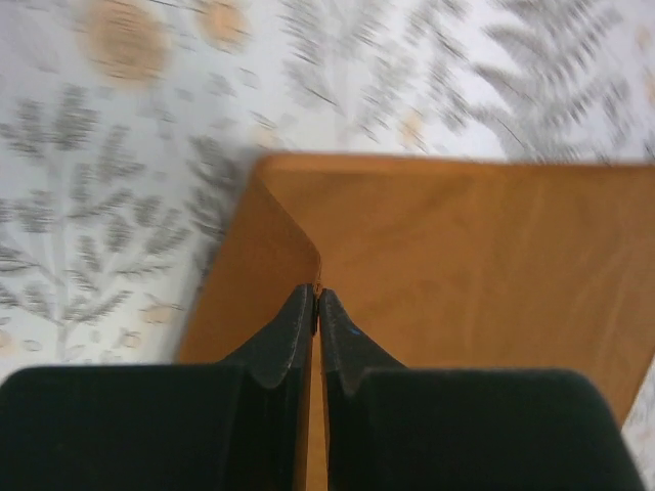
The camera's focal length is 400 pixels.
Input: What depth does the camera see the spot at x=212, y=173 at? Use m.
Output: 0.182 meters
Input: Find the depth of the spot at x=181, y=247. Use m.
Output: 0.189 meters
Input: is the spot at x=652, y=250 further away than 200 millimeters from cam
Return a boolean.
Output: true
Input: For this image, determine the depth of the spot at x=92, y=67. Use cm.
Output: 15.2 centimeters
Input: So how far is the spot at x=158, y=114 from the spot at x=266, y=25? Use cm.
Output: 5.9 centimeters
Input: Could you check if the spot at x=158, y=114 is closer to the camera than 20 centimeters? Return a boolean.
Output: true
